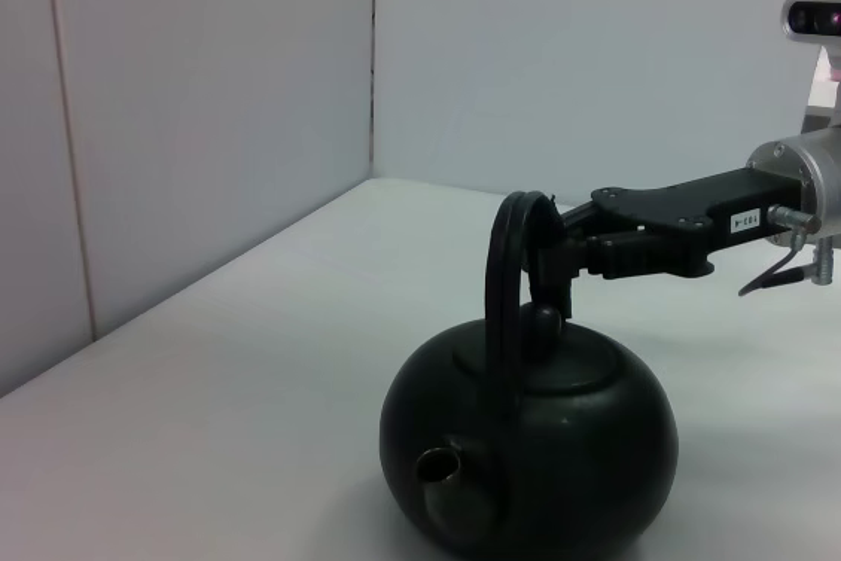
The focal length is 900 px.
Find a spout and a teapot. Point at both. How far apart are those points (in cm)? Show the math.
Spout: at (462, 506), depth ≈ 34.3 cm
Teapot: at (530, 439), depth ≈ 35.8 cm
Difference across the image ≈ 3.6 cm
Depth difference = 35.8 - 34.3 = 1.5 cm
Straight-line distance = √(difference across the image² + depth difference²) = √(3.6² + 1.5²) = 3.9 cm
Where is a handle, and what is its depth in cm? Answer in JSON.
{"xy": [527, 223], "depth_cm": 37.8}
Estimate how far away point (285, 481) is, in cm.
45.3
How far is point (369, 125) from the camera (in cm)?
89.6
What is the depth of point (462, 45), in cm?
84.5
